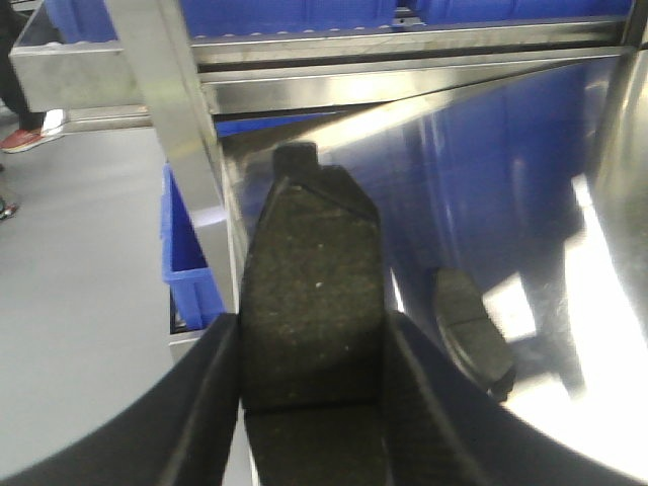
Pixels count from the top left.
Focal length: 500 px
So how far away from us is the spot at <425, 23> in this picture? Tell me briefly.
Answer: In this image, the depth of the spot at <425, 23> is roughly 683 mm.
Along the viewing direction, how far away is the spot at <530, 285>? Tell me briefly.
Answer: From the lens, the spot at <530, 285> is about 392 mm away.
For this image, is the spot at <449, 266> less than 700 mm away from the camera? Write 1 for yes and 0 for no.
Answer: 1
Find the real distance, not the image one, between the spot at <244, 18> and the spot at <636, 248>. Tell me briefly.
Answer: Measured in 3D, the distance from the spot at <244, 18> to the spot at <636, 248> is 520 mm.
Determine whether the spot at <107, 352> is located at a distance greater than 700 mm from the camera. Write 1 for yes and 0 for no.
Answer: 1
